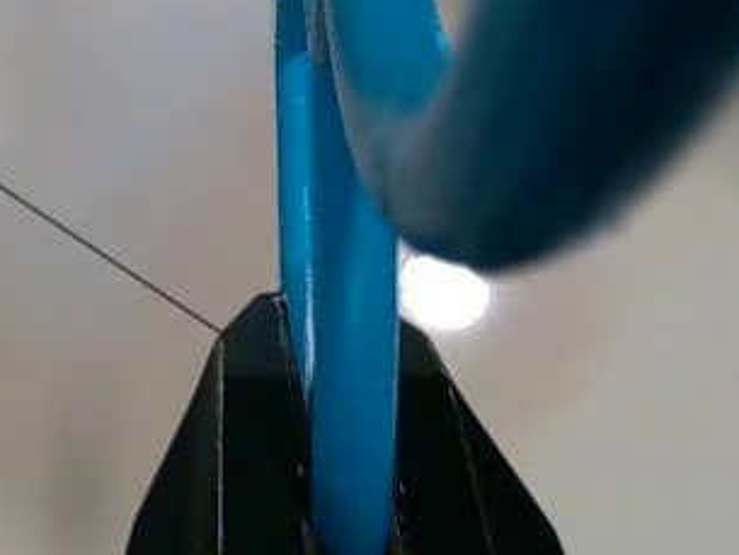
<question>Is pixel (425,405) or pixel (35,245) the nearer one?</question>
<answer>Pixel (425,405) is nearer.</answer>
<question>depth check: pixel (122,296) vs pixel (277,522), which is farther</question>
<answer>It's pixel (122,296).</answer>
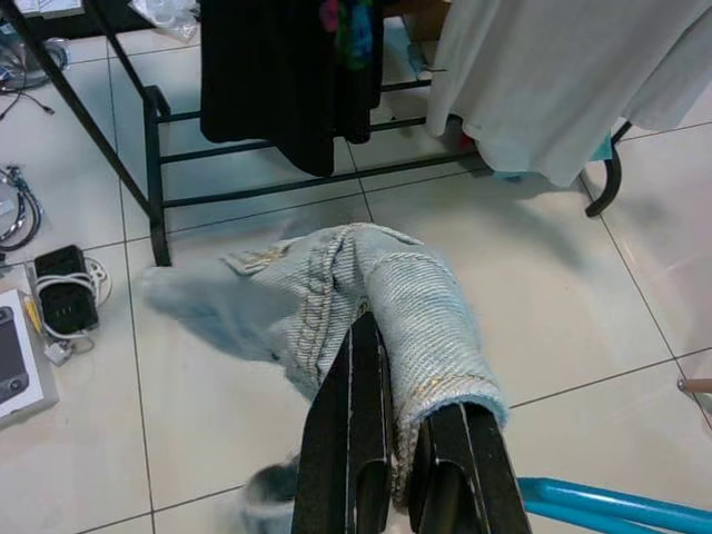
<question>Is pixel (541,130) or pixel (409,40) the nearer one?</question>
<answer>Pixel (541,130) is nearer.</answer>
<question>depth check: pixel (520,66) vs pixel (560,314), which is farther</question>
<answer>It's pixel (560,314).</answer>
